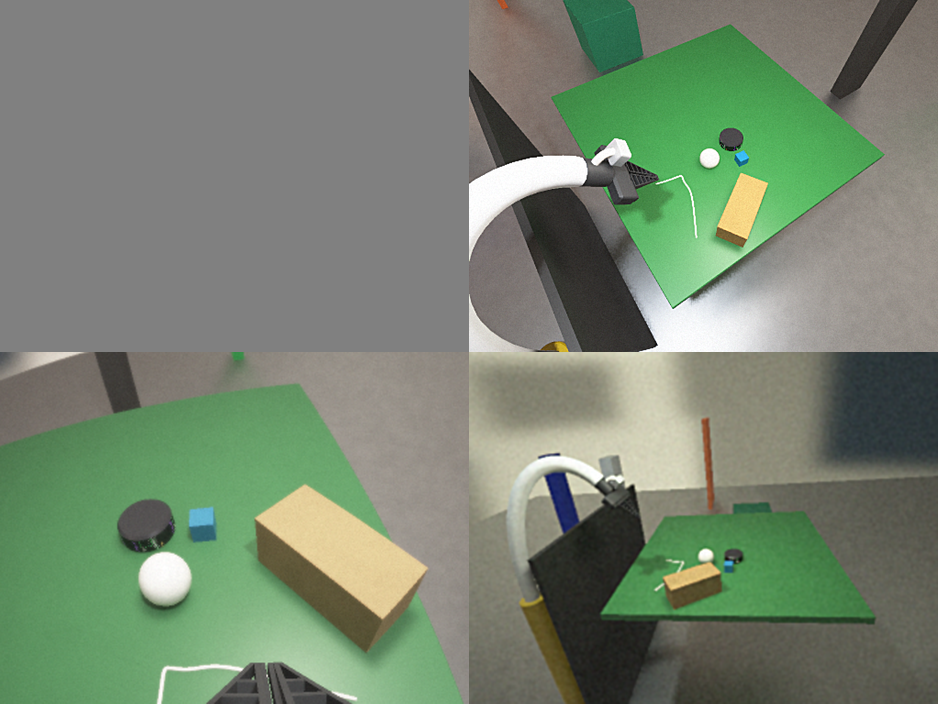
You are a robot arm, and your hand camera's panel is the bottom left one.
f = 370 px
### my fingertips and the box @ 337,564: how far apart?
10.4 inches

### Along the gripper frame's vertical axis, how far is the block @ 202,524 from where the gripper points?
2.3 inches up

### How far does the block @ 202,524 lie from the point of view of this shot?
19.9 inches

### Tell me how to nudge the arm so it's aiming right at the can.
5.6 inches left and 2.3 inches up

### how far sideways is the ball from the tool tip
3.8 inches left

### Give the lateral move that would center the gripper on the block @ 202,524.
2.4 inches left

